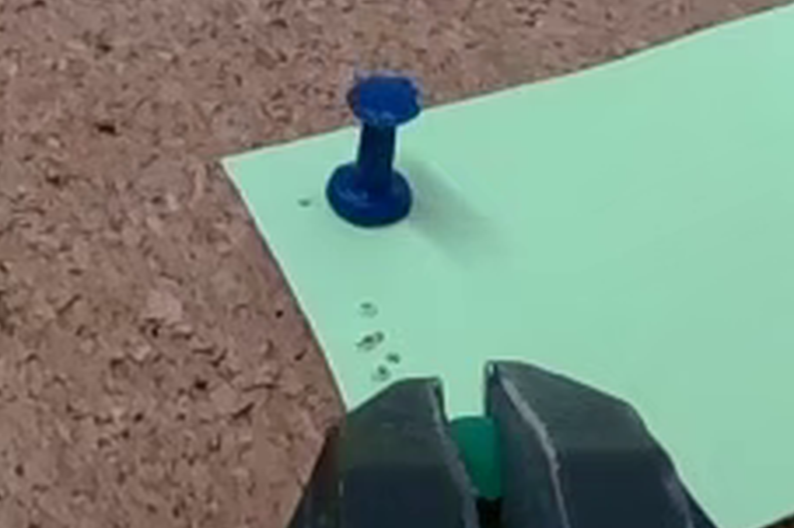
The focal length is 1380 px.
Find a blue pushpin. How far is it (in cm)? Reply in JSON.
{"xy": [365, 194], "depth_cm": 12.6}
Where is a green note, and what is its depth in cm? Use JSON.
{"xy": [792, 229], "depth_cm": 12.7}
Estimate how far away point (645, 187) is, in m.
0.131
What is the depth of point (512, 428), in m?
0.089
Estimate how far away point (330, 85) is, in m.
0.139
